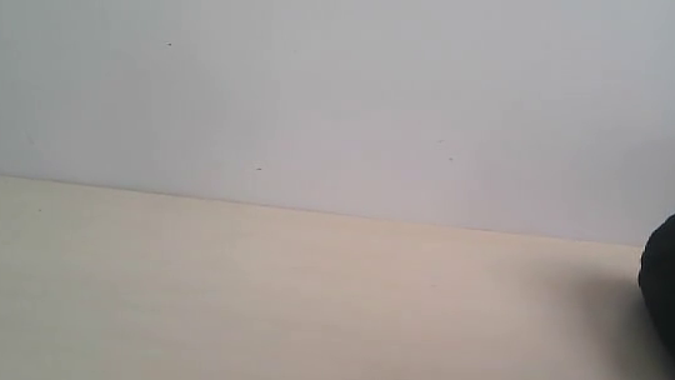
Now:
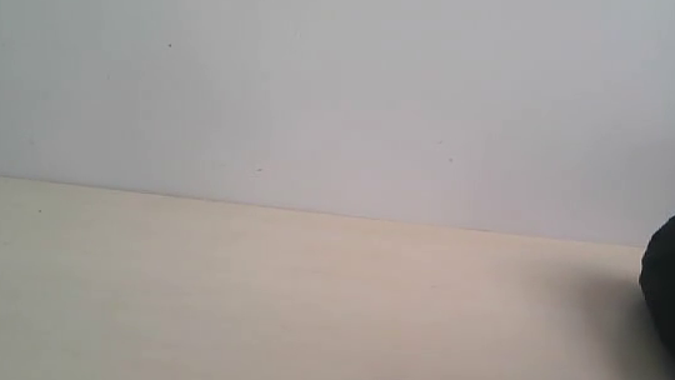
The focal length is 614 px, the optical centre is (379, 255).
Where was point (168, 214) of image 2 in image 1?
[167, 213]
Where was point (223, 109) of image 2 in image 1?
[222, 108]
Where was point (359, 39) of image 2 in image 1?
[358, 38]
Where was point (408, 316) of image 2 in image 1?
[407, 316]
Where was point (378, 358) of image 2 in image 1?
[377, 357]
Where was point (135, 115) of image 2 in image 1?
[134, 115]
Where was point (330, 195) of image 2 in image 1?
[329, 194]
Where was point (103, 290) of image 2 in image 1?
[102, 290]
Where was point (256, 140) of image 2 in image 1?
[256, 140]
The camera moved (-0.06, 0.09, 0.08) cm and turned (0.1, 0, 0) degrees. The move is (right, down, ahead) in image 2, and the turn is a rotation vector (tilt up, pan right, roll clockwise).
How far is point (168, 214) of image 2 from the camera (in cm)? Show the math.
In image 1: (167, 213)
Lens distortion: small
Corrected for the turn = (167, 213) rotated by (-0.1, 0, 0) degrees = (167, 214)
Parallax in x = 167 − 168 = -1 px, too small to triangulate
Depth ≈ 62.1 cm
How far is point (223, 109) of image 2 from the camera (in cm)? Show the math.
In image 1: (222, 108)
Lens distortion: small
Corrected for the turn = (222, 108) rotated by (-0.1, 0, 0) degrees = (222, 109)
Parallax in x = 222 − 223 = -1 px, too small to triangulate
Depth ≈ 61.2 cm
